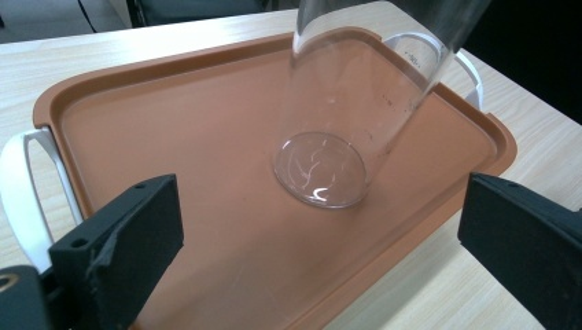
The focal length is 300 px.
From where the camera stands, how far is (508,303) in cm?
23.6

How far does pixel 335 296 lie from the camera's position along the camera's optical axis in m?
0.117

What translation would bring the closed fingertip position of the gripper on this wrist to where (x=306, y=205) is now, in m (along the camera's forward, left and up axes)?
(0.040, 0.002, -0.013)

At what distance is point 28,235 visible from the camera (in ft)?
0.304

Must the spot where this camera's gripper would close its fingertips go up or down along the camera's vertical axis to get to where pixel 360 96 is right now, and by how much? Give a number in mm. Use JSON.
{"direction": "up", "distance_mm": 35}

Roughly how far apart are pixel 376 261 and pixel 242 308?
0.060 m

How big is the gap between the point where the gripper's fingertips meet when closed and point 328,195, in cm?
4.0

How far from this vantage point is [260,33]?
429 mm

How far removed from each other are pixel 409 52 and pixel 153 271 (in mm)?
108

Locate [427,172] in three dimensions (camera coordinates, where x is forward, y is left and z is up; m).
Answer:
(0.184, -0.084, -0.004)

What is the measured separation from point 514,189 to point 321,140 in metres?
0.076

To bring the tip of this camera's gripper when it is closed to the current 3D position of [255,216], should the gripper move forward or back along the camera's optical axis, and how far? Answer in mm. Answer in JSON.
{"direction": "forward", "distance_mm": 31}

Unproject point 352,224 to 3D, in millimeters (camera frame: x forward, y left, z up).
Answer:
(151, -31, -30)

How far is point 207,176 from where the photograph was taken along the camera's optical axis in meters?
0.153

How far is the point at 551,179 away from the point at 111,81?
1.458ft

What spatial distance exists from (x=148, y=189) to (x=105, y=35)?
0.374 metres

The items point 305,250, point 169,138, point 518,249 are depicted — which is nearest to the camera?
point 518,249

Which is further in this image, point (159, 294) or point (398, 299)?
point (398, 299)

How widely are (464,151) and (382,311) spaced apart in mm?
127

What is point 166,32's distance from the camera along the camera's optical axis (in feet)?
1.260

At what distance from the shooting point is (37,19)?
4.439 ft

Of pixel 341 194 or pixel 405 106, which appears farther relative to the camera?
pixel 341 194

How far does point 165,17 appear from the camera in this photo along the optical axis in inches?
32.78

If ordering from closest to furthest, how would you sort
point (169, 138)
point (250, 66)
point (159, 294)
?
point (159, 294)
point (169, 138)
point (250, 66)

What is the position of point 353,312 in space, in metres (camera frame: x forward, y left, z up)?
(0.211, -0.044, -0.105)

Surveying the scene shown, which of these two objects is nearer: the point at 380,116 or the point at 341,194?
the point at 380,116

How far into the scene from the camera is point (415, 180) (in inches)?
6.99
